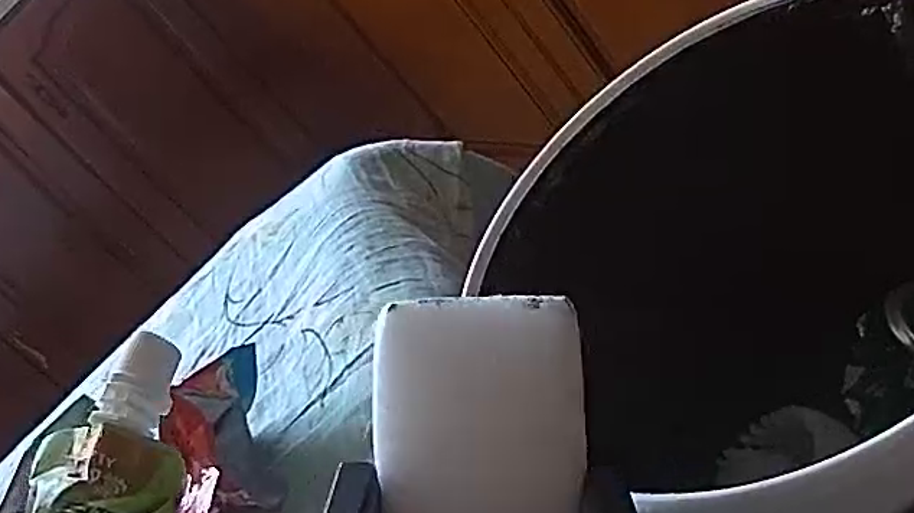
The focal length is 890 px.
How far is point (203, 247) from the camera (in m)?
1.652
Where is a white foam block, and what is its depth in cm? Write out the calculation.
Position in the image: (480, 438)
Edges: (379, 476), (584, 469)
Apparent span = √((584 - 379)² + (476 - 469)²) = 205 px
Physical span ≈ 2.7 cm
Distance = focal length × physical span / apparent span = 890 × 2.7 / 205 = 11.7 cm
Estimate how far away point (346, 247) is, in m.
0.427
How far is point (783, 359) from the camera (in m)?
0.343
